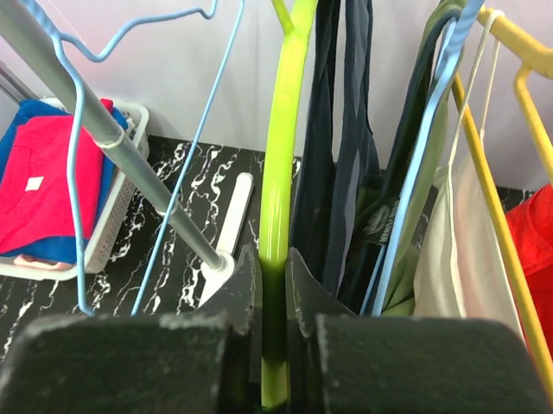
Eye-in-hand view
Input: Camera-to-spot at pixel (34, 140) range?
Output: Approximately 61.1 cm
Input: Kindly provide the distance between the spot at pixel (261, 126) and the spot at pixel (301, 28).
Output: Approximately 47.6 cm
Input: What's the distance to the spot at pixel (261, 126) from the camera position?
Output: Approximately 62.4 cm
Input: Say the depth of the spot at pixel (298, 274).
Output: Approximately 10.7 cm
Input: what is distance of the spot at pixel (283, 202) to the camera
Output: Approximately 13.1 cm
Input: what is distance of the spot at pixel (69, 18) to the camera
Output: Approximately 49.4 cm
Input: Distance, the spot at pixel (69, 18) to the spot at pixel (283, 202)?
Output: Approximately 55.5 cm
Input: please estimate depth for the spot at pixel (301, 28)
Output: Approximately 15.5 cm
